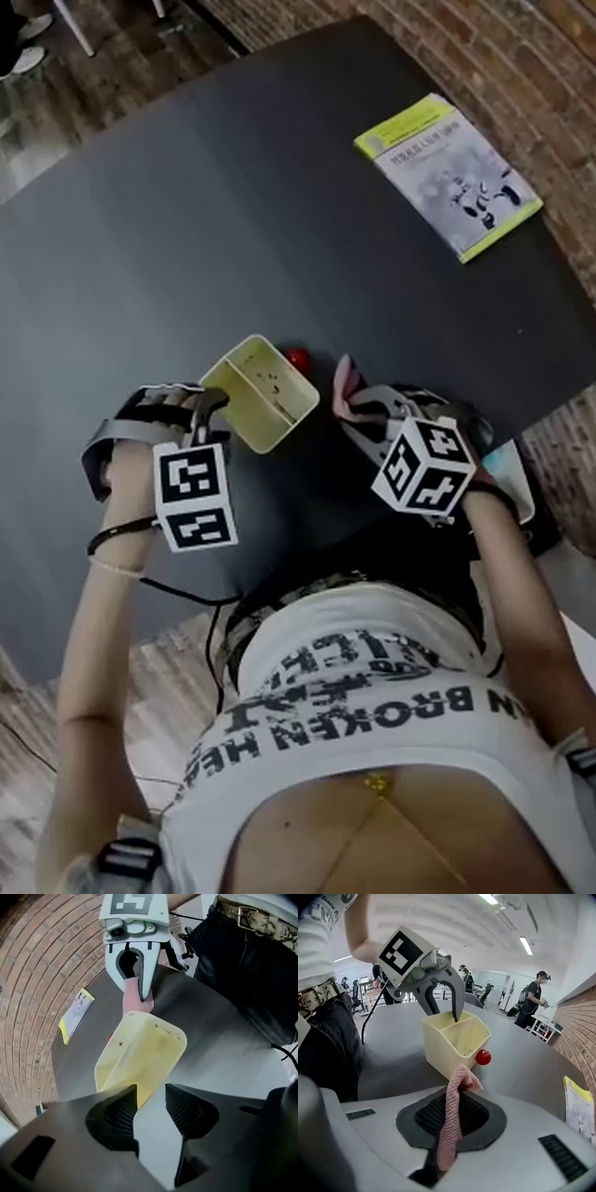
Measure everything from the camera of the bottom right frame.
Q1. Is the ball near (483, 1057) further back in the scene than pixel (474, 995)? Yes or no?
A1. no

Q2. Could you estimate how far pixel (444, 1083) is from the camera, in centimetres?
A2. 16.9 centimetres

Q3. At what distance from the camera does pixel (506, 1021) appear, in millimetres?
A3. 547 millimetres

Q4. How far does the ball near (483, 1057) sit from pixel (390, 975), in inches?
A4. 9.0 inches

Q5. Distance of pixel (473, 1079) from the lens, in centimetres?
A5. 9.9 centimetres

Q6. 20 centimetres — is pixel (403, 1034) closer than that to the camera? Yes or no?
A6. no

